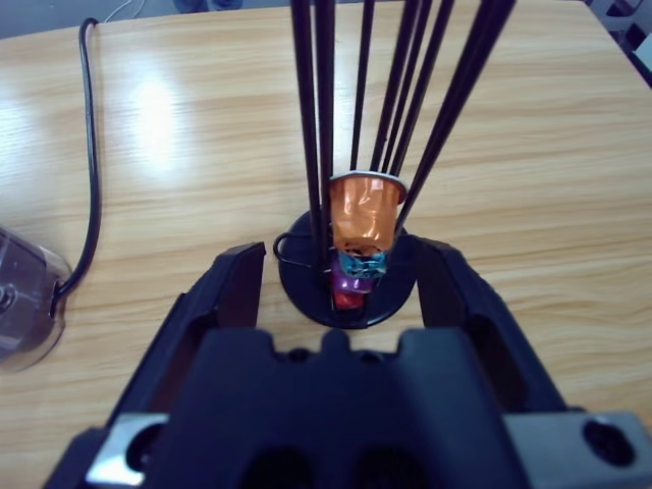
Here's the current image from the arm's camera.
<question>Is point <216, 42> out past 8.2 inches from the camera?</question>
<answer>yes</answer>
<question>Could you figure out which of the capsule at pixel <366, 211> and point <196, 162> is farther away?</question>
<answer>point <196, 162></answer>
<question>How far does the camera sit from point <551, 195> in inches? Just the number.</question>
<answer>10.9</answer>
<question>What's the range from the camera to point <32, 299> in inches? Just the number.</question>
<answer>7.7</answer>
